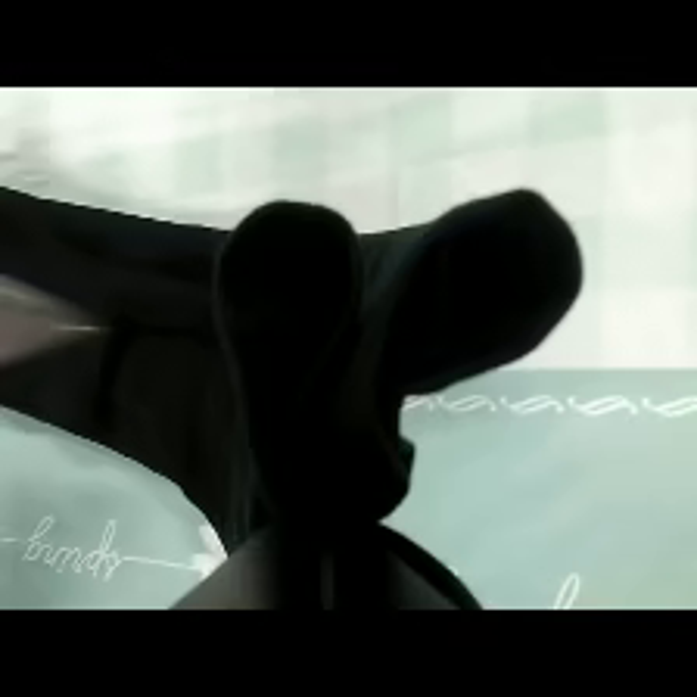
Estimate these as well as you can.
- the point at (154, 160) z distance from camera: 516 millimeters
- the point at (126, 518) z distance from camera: 520 millimeters
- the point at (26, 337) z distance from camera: 541 millimeters
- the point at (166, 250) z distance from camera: 487 millimeters
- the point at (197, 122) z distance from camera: 497 millimeters
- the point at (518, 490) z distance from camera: 392 millimeters
